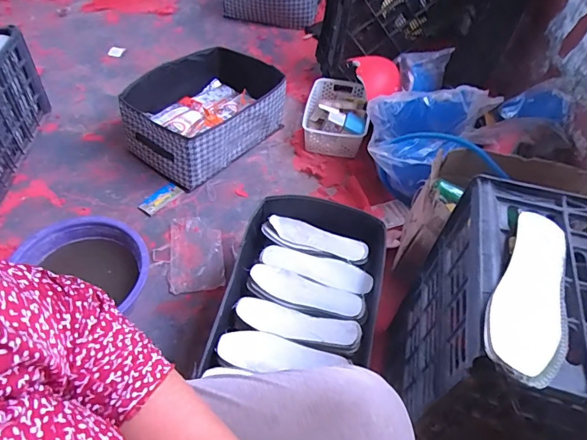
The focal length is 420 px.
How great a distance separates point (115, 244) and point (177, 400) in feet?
2.394

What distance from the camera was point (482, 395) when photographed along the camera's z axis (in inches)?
19.57

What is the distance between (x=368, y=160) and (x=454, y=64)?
0.703 meters

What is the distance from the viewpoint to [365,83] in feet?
4.160

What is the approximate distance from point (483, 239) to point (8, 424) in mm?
490

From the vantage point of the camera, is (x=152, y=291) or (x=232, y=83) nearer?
(x=152, y=291)

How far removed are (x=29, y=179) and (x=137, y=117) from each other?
0.388 metres

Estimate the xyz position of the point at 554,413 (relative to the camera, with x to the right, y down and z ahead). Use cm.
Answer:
(28.2, 21.1, 48.1)

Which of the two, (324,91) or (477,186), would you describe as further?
(324,91)

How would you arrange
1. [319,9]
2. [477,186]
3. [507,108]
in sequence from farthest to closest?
[319,9]
[507,108]
[477,186]

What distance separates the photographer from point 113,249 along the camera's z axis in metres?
0.977

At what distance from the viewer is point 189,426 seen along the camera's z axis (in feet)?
1.038

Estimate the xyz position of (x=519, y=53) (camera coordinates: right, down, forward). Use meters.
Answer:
(0.770, -0.572, 1.509)

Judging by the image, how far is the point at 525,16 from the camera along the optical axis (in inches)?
56.72

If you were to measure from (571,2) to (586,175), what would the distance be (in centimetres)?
62.6

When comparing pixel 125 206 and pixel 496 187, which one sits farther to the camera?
pixel 125 206

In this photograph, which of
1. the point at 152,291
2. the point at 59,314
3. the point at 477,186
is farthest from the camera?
the point at 152,291

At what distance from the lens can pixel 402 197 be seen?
1.142m

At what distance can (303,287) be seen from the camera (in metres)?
0.849

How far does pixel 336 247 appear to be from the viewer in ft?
3.021

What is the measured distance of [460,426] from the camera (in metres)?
0.579

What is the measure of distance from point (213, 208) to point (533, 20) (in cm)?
120.5

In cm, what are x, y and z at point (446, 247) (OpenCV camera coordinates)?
(23.3, 4.2, 66.3)
